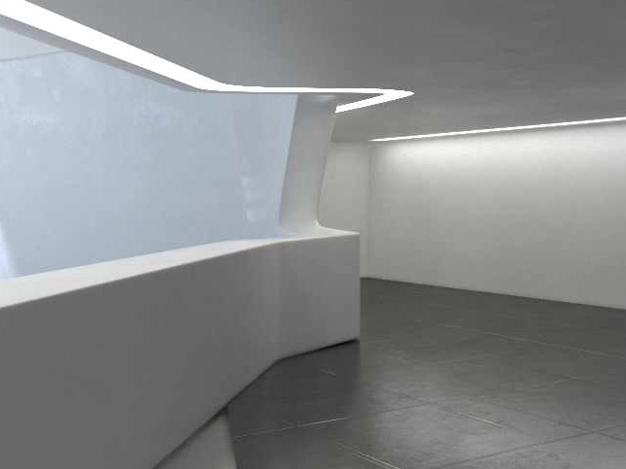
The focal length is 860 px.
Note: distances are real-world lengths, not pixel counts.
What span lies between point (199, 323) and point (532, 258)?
12545mm

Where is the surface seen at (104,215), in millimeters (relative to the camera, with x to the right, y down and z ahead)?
(-4786, -453, 19896)

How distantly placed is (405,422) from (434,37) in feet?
12.8

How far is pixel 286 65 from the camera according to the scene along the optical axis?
9.67 m

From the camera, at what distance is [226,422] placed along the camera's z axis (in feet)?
30.5

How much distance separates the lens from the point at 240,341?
33.6 ft

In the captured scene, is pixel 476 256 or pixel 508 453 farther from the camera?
pixel 476 256

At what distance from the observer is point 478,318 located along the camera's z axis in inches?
647

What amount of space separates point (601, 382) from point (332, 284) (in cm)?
430

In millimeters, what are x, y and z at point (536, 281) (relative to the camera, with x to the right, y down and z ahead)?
(5069, 1056, 19577)

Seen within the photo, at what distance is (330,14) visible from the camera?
23.1 ft

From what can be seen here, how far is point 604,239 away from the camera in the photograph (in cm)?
1801

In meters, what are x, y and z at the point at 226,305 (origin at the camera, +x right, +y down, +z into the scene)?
(-0.95, 0.79, 9.66)

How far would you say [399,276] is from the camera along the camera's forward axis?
23542 mm

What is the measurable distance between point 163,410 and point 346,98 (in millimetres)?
7117

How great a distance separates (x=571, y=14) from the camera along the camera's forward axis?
24.4 feet

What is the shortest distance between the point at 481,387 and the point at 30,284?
19.7 ft

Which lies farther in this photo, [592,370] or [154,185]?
[154,185]

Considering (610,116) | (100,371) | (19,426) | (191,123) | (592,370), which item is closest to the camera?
(19,426)

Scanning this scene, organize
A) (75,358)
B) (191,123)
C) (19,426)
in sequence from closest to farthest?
(19,426), (75,358), (191,123)

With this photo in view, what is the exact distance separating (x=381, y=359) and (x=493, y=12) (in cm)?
625

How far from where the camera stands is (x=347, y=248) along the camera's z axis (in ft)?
44.8

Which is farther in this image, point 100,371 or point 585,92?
point 585,92
